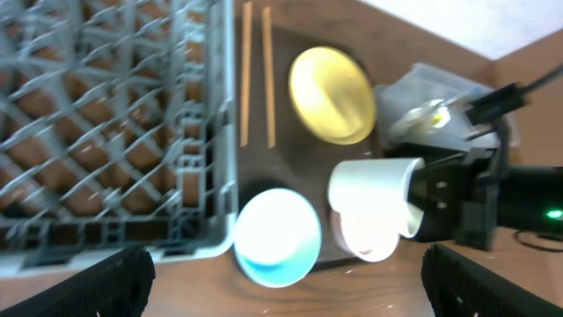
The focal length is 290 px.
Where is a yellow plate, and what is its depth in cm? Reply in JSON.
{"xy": [331, 92], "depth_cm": 52.5}
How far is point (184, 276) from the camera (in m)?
0.343
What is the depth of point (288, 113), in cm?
47.2
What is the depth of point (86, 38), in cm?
34.0
